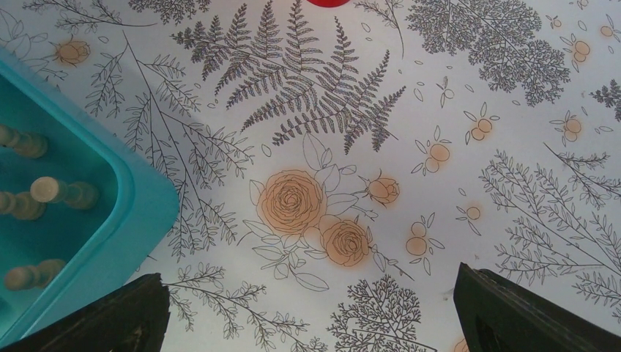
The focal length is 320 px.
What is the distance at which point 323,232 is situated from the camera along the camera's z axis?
19.0 cm

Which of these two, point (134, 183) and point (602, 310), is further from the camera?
point (602, 310)

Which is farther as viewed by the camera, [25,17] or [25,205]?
[25,17]

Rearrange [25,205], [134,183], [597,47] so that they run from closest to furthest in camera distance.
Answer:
[134,183] < [25,205] < [597,47]

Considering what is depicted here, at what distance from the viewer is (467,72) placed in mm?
213

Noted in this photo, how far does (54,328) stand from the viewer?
0.205ft

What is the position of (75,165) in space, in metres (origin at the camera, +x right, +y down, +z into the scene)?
(-0.143, -0.008, 0.188)

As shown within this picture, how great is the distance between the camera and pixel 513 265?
19.0 centimetres

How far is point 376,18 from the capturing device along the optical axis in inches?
8.59

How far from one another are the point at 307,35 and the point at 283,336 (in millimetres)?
191

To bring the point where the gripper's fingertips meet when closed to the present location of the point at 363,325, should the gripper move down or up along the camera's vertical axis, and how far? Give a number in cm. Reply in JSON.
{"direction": "down", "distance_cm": 5.1}

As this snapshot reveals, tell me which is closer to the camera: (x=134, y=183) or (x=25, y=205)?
(x=134, y=183)

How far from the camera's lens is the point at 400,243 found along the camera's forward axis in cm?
19.0

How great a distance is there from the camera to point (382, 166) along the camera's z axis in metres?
0.199

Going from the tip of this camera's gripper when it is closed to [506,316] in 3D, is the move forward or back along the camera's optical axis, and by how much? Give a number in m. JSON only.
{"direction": "back", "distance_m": 0.019}

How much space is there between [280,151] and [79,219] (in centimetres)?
12.5

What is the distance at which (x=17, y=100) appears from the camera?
0.636 feet

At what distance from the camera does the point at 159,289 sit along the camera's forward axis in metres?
0.092

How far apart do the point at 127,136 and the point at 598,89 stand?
1.037 feet

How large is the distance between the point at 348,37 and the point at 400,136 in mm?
77

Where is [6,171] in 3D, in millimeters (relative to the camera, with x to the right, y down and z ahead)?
(-182, -4, 186)

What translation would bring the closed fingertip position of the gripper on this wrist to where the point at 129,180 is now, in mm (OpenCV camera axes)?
(-81, -33, 40)

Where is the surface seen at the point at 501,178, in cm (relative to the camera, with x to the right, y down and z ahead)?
(12.1, 0.0, 20.0)

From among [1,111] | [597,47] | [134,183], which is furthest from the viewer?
[597,47]

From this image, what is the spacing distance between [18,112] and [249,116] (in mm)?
142

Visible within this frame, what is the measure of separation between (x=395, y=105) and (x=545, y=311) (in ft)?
0.525

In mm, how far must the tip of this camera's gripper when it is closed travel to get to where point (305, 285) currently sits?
93
